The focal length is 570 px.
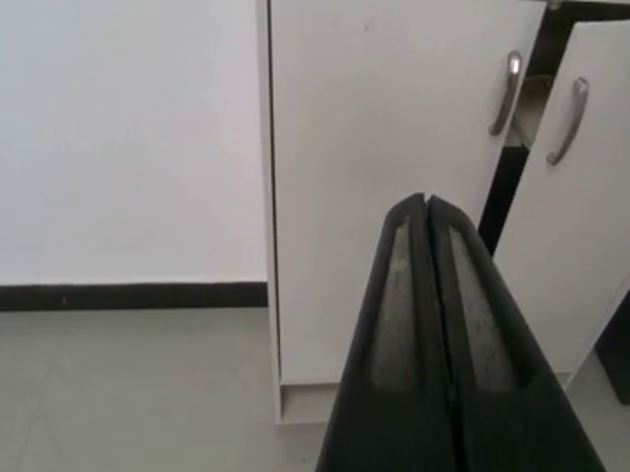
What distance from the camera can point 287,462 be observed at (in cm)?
92.6

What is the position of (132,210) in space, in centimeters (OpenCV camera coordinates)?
(-29.3, -4.1, 96.2)

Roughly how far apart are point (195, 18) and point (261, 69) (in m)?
0.33

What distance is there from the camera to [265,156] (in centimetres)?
54.5

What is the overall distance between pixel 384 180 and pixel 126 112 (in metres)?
0.44

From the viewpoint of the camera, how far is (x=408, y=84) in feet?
1.68

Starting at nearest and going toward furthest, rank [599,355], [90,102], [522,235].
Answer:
[522,235], [90,102], [599,355]

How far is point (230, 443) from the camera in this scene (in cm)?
94.5

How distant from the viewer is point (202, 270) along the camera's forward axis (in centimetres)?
106.5

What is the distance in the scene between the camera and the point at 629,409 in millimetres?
989

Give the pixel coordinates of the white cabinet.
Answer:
(382, 180)

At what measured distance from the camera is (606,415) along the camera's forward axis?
984 millimetres

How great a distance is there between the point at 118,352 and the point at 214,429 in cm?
23.1

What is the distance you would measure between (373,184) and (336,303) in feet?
0.64

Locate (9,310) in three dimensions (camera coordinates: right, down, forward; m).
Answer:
(-0.550, 0.135, 1.098)

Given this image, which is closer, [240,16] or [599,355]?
[240,16]

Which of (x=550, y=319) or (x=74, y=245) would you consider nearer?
(x=550, y=319)

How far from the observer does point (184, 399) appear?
39.21 inches
